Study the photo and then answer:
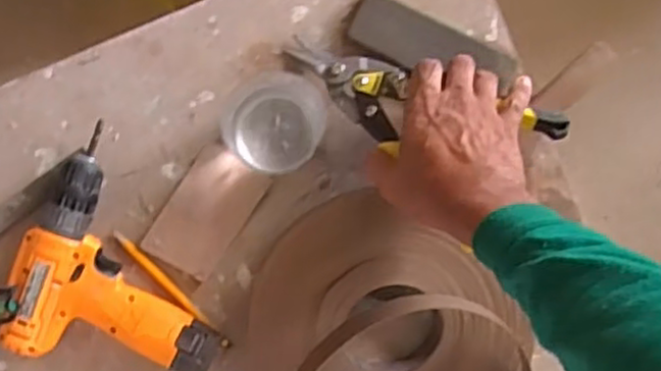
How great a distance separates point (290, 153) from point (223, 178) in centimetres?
6.6

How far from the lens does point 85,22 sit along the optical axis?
3.823ft

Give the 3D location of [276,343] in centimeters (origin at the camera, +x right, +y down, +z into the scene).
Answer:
(-4.8, 13.9, 63.5)

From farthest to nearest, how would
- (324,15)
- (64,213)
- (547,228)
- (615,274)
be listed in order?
(324,15) → (64,213) → (547,228) → (615,274)

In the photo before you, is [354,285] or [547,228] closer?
[547,228]

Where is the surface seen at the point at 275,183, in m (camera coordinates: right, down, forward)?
(-0.052, -0.001, 0.676)

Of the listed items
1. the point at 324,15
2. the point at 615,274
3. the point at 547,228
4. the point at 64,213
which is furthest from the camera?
the point at 324,15

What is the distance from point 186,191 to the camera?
663 mm

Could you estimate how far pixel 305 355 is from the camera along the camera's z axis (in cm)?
63.8

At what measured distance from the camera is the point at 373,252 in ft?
2.063

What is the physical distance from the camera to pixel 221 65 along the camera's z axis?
2.216ft

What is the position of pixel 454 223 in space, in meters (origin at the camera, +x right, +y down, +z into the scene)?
(0.084, 0.027, 0.529)

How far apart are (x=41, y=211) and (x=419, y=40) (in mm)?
378

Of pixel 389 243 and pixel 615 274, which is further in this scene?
pixel 389 243

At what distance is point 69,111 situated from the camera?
663mm

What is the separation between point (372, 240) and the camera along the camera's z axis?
2.047ft

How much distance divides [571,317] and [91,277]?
400mm

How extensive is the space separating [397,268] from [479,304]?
8.0 centimetres

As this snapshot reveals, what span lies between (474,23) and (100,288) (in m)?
0.411

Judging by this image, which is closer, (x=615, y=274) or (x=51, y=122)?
(x=615, y=274)

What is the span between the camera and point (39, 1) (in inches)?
44.76

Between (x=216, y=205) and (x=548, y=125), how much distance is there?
11.37 inches

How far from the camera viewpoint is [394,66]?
648mm
